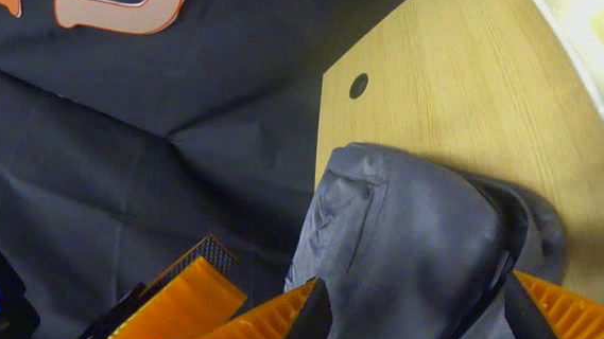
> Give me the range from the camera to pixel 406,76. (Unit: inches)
About 18.8 inches
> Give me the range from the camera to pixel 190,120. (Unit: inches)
About 36.4 inches
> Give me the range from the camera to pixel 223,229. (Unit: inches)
About 35.8 inches
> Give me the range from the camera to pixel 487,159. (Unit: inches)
About 12.3 inches
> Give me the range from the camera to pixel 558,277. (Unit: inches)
About 8.0 inches
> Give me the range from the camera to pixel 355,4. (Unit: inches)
About 21.1 inches
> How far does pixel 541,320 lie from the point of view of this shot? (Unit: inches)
About 3.3 inches
